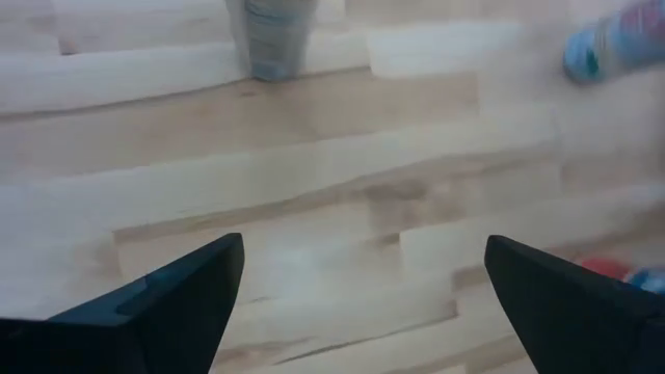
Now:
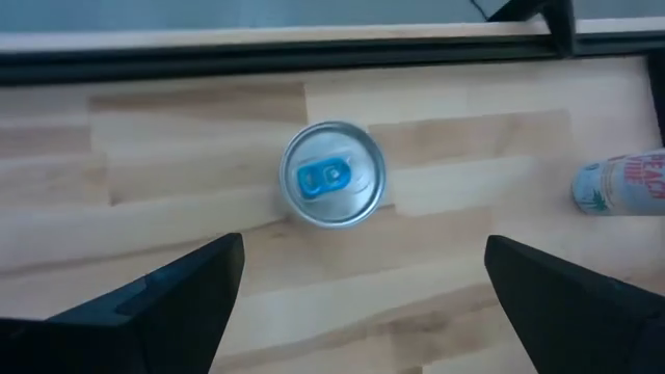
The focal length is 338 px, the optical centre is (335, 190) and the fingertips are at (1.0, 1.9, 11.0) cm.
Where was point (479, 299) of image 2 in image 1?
[462, 170]
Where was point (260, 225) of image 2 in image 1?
[225, 83]
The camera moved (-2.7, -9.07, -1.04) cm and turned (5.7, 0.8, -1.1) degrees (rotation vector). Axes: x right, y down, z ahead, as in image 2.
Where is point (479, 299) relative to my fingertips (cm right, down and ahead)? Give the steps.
In image 1: (462, 170)
Lens distortion: small
With the camera's turn undone = (462, 170) rotated by (-5.7, -0.8, 1.1) degrees = (457, 206)
Disparity in y = 206 - 299 = -93 px
Pixels from centre = 206 - 190 = 16 px
Depth = (focal length * move down - pixels from centre * move ahead) / disparity = (338 * (-9.07) - 16 * (-1.04)) / (-93) = (-3065.66 - (-16.64)) / (-93) = -3049.02 / (-93) = 32.8 cm
Right of the camera ≈ 14.1 cm
Down from the camera ≈ 10.8 cm
Offset = (right, down, depth) - fingertips = (14.1, 10.8, 32.8) - (1.0, 1.9, 11.0) = (13.1, 8.9, 21.8) cm
Would the fingertips close on that exact spot? no
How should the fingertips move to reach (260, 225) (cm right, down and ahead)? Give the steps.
In image 1: (225, 83)
Lens distortion: small
With the camera's turn undone = (225, 83) rotated by (-5.7, -0.8, 1.1) degrees = (224, 117)
Disparity in y = 117 - 225 = -108 px
Pixels from centre = 117 - 190 = -73 px
Depth = (focal length * move down - pixels from centre * move ahead) / disparity = (338 * (-9.07) - (-73) * (-1.04)) / (-108) = (-3065.66 - 75.92) / (-108) = -3141.58 / (-108) = 29.1 cm
Right of the camera = (x - centre x) * depth / focal length = (260 - 335) * 29.1 / 338 = -6.5 cm
Down from the camera = (y - centre y) * depth / focal length = (225 - 190) * 29.1 / 338 = 3.0 cm
Offset = (right, down, depth) - fingertips = (-6.5, 3.0, 29.1) - (1.0, 1.9, 11.0) = (-7.5, 1.1, 18.1) cm
Would the fingertips close on that exact spot? no
